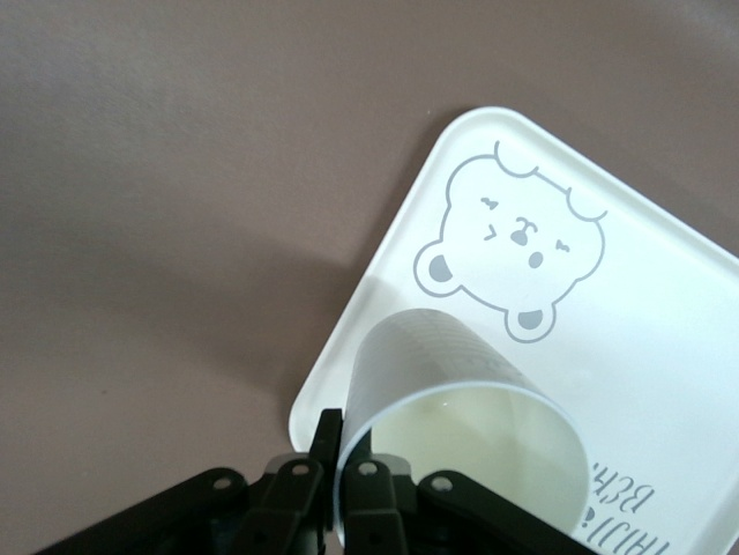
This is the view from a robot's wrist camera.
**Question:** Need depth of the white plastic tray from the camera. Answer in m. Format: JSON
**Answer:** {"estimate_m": 0.265}

